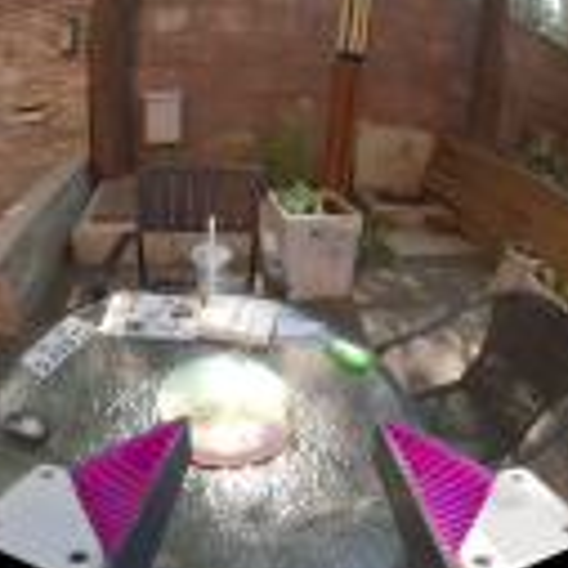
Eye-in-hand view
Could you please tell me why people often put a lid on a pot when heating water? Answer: A lid keeps the heat in, so the water boils sooner.
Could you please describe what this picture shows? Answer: It shows an outdoor patio with a round table holding a shiny disc, papers, a clear cup with a straw and a bright green item, with chairs, planters and walls around it, and two gripper fingers with pink ridged inner faces in front.
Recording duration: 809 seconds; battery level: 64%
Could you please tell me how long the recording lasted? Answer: 809 seconds
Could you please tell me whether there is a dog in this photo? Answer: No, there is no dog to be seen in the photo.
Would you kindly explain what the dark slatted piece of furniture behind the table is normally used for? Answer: It is a chair, which is normally used for sitting on.
Which is nearest the camera out of the point at pixel column 51, row 351 and the brick wall at pixel column 230, row 51? Answer in a sentence. Answer: Between the point at pixel column 51, row 351 and the brick wall at pixel column 230, row 51, the one that comes first in depth is the point at pixel column 51, row 351.
